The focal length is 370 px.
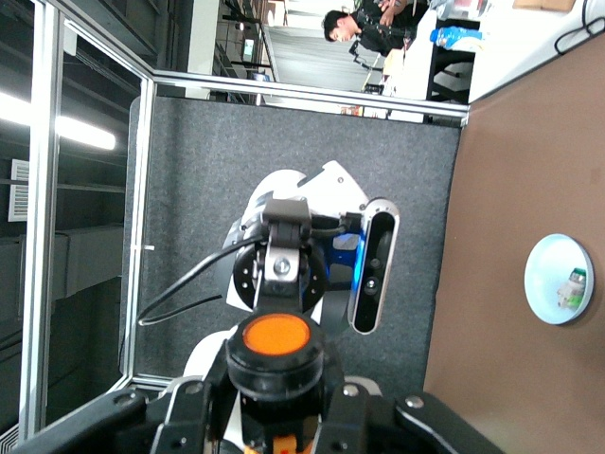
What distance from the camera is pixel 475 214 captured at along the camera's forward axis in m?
1.174

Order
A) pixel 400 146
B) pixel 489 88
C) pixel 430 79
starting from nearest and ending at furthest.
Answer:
1. pixel 489 88
2. pixel 400 146
3. pixel 430 79

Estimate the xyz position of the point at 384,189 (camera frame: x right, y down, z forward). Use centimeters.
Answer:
(32.1, -14.8, 142.8)

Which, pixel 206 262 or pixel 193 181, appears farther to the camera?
pixel 193 181

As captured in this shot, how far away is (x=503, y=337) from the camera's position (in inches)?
36.81

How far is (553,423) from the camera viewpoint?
2.386ft

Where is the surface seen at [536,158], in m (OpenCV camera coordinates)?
(0.573, -0.167, 0.887)

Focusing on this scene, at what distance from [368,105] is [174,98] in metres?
0.754

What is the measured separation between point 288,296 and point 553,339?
2.570 ft

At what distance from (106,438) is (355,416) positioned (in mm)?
67

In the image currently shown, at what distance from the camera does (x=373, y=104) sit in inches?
53.09

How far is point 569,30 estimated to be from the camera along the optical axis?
820mm

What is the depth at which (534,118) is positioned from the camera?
35.91 inches

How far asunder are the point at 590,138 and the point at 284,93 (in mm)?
947

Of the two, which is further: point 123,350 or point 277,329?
point 123,350

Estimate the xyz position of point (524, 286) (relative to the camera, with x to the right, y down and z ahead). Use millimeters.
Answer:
(510, 137, 829)

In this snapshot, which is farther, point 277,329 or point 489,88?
point 489,88

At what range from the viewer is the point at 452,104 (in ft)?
4.339

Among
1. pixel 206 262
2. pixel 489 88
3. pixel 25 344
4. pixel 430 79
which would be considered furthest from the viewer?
pixel 430 79

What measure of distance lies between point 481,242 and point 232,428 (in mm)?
1119

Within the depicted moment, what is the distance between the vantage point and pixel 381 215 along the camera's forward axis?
27.5cm

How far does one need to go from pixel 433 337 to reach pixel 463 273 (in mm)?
342

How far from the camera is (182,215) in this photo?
1483 mm
